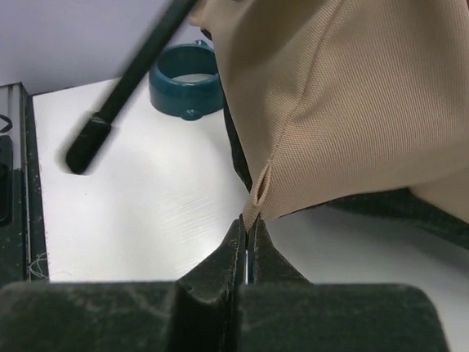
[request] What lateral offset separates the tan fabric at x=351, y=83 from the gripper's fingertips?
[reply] 4.4 cm to the right
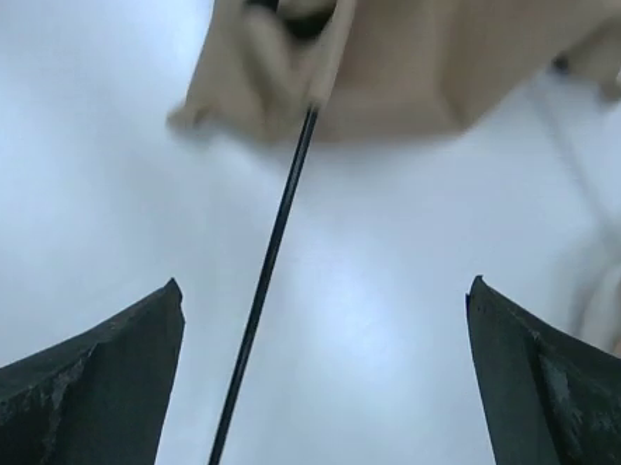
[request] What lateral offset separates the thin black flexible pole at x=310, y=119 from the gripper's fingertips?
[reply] 1.3 cm to the left
